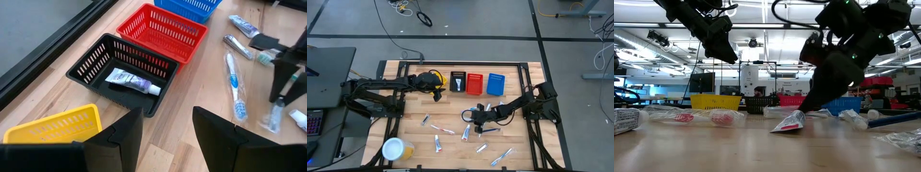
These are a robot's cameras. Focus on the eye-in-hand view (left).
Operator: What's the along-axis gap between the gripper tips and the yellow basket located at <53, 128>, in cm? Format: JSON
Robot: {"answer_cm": 8.6}
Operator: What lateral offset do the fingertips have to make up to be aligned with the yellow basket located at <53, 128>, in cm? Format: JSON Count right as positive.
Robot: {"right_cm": -15.3}
